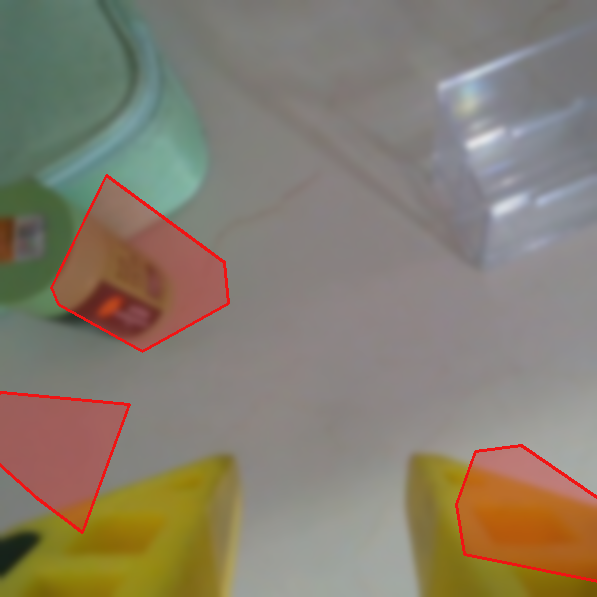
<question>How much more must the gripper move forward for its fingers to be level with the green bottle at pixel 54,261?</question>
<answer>10 cm.</answer>
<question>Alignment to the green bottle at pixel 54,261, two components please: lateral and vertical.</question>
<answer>Left 10 cm / up 1 cm.</answer>
